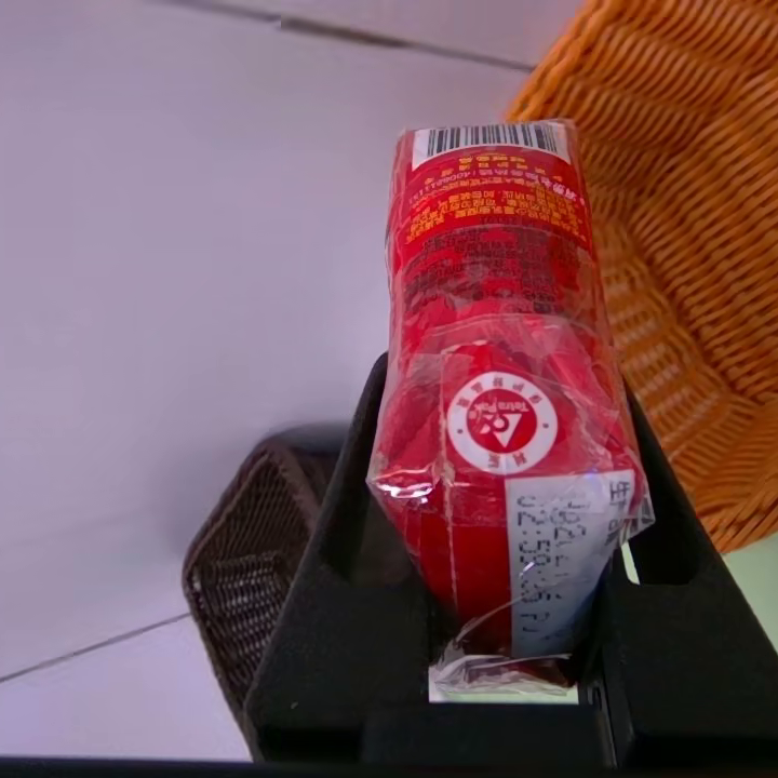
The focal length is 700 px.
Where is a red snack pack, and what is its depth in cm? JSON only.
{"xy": [508, 477], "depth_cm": 7.4}
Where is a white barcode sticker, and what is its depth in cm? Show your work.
Location: (541, 136)
Edges: (413, 148), (566, 140)
Size in pixels = √((566 − 413)² + (148 − 140)²) = 153 px
True size ≈ 2.4 cm
Depth = focal length × true size / size in pixels = 700 × 2.4 / 153 = 11.0 cm
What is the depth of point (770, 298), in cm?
30.9
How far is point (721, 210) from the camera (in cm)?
32.2
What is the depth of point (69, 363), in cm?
33.3
